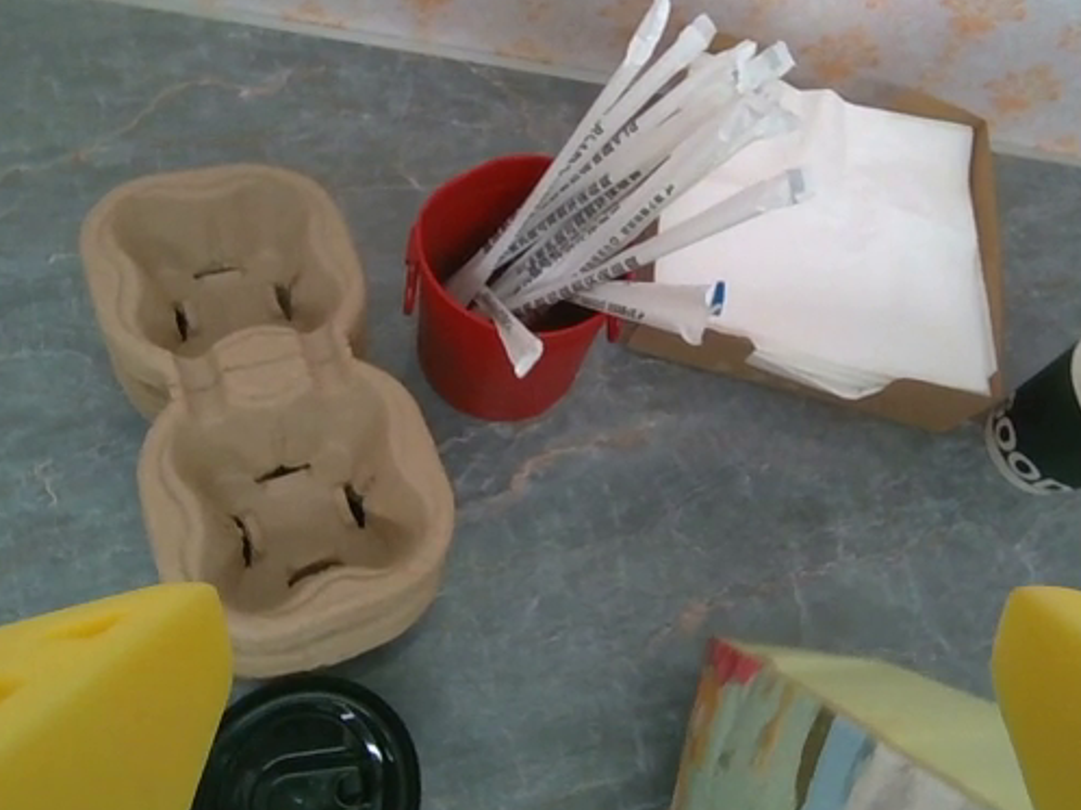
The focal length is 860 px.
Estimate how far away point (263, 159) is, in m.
0.50
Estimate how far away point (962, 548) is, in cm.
48.9
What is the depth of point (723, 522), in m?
0.47
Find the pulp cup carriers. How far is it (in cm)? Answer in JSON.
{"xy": [263, 418], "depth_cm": 33.7}
